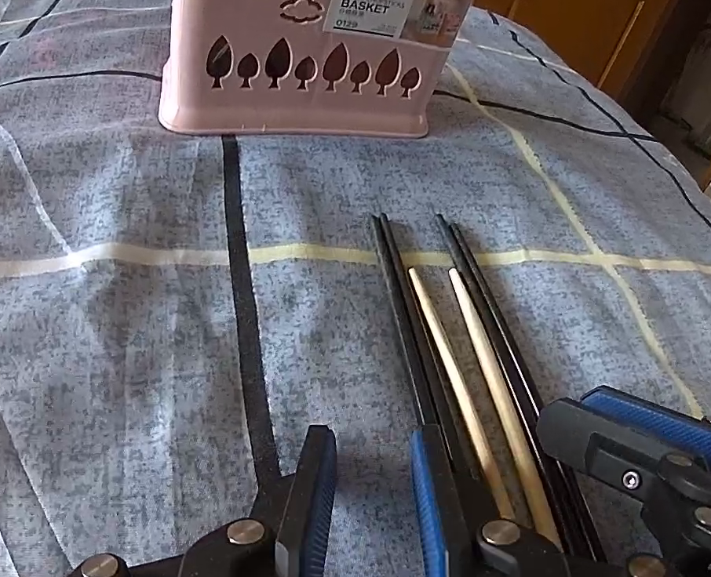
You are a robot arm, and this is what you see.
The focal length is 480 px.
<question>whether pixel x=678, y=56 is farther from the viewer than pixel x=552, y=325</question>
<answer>yes</answer>
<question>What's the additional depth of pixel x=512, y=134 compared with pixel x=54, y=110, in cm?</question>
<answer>7.6 centimeters</answer>
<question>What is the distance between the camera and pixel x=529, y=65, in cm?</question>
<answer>42.6 centimeters</answer>
